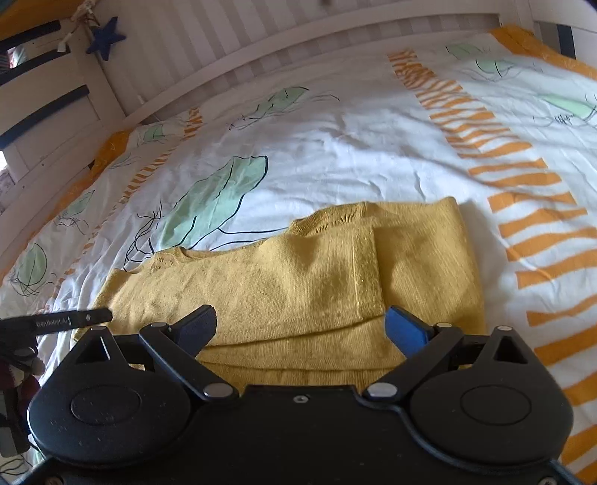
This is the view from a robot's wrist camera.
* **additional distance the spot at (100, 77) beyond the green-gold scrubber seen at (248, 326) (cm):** No green-gold scrubber visible.
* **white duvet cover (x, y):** (355, 149)
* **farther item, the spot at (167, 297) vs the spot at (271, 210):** spot at (271, 210)
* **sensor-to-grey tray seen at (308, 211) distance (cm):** Can't see any grey tray.
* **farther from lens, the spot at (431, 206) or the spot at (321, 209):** spot at (321, 209)
